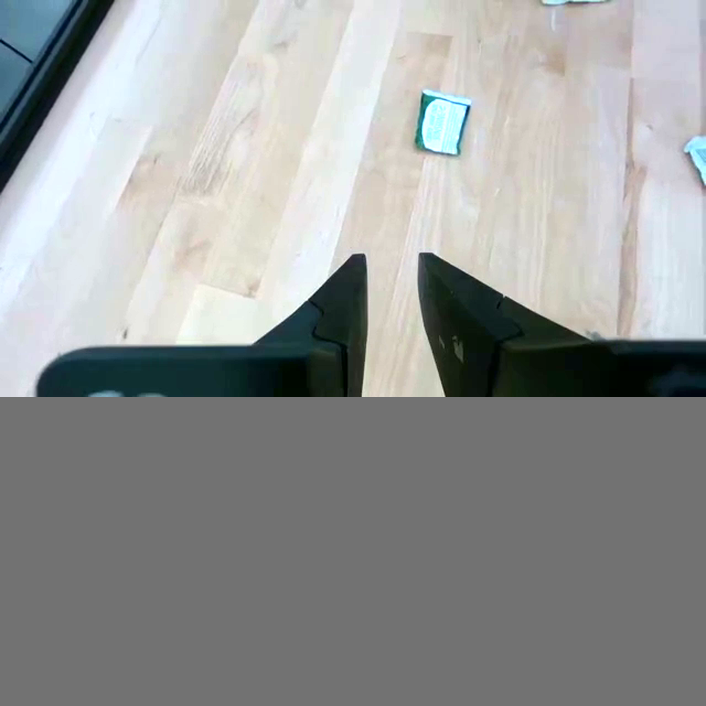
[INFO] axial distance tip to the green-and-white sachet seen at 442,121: 0.186 m.
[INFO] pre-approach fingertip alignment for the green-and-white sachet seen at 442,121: Right 0.057 m; up 0.020 m.
